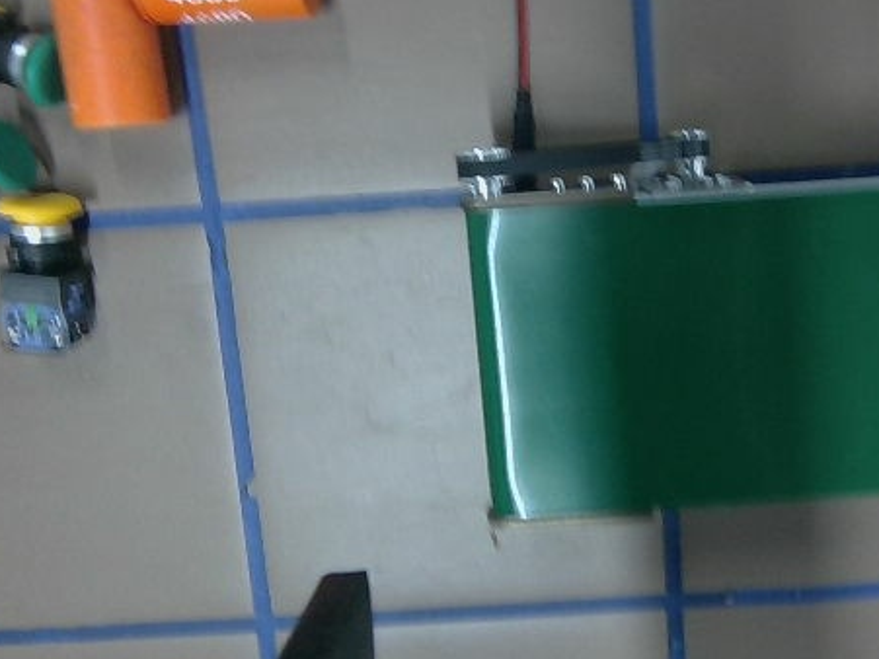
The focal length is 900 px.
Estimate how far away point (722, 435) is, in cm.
40.5
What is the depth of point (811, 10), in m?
0.447
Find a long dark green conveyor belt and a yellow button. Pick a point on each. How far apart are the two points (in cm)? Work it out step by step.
Long dark green conveyor belt: pixel (788, 342), depth ~ 40.2 cm
Yellow button: pixel (55, 209), depth ~ 44.4 cm
Gap across the image ~ 35.5 cm
Depth gap = 44.4 - 40.2 = 4.2 cm
Distance = sqrt(gap across the image**2 + depth gap**2) = sqrt(35.5**2 + 4.2**2) = 35.7 cm
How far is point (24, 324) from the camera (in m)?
0.446
